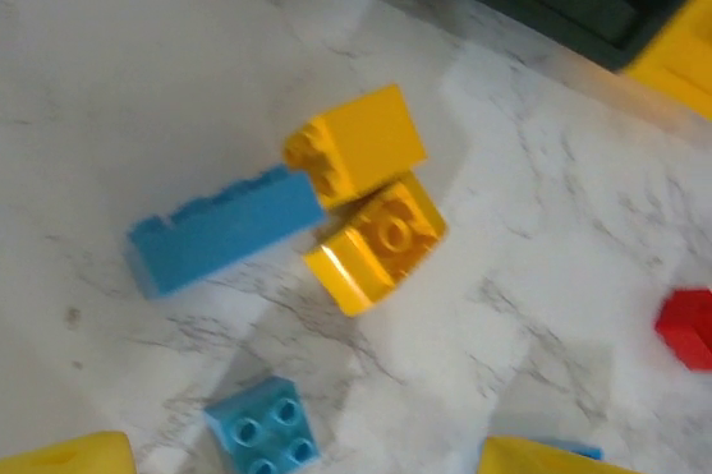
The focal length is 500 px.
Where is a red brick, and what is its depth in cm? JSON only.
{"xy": [689, 326], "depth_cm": 29.2}
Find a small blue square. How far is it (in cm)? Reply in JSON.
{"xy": [266, 436], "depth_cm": 17.6}
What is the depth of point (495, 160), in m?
0.254
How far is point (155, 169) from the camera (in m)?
0.180
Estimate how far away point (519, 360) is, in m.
0.260
